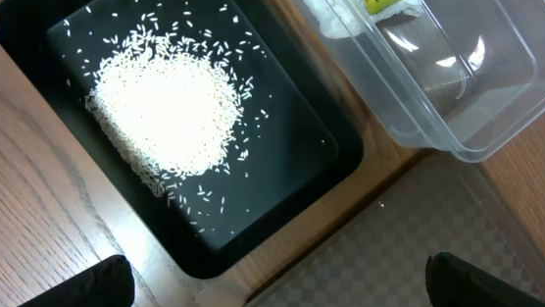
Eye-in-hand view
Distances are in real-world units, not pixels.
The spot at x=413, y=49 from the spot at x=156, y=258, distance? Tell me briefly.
32.1 cm

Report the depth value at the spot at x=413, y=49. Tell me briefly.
It's roughly 31.8 cm from the lens.

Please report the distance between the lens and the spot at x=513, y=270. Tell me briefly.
About 33.1 cm from the camera.

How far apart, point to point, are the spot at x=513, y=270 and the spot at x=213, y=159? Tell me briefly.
My estimate is 33.7 cm.

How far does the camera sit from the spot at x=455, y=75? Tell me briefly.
Roughly 32.3 cm.

